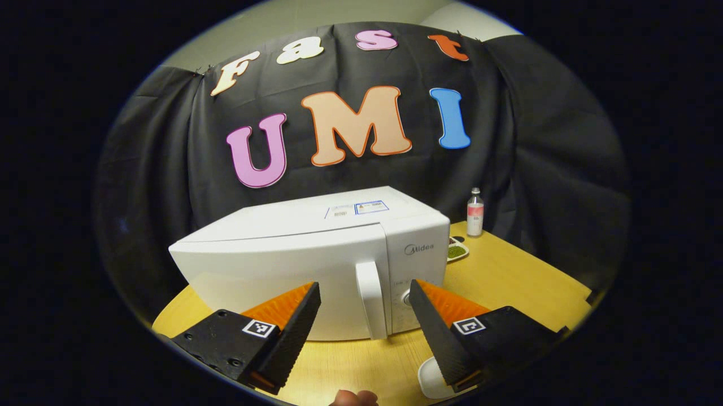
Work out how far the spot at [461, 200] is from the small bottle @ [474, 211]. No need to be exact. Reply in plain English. It comes to 138 mm.
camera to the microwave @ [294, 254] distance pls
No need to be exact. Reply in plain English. Roughly 169 mm.
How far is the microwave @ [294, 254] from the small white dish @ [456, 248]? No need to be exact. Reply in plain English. Around 480 mm.
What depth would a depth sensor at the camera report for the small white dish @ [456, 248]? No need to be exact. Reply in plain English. 480 mm.
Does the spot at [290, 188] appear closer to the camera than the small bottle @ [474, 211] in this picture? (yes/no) No.
